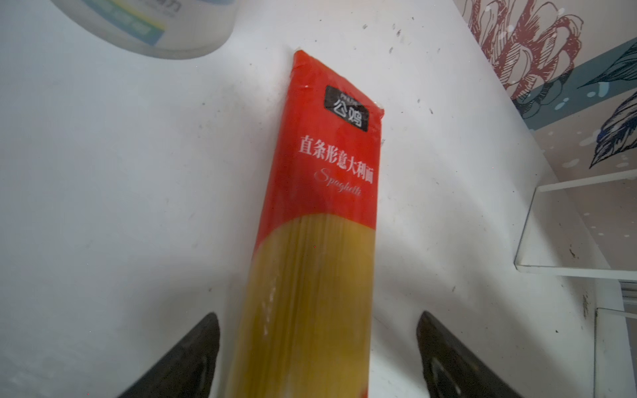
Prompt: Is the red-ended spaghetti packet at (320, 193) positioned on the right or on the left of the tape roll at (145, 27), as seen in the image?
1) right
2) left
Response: 1)

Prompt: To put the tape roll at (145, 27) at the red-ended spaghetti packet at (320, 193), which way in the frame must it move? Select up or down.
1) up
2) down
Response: 2)

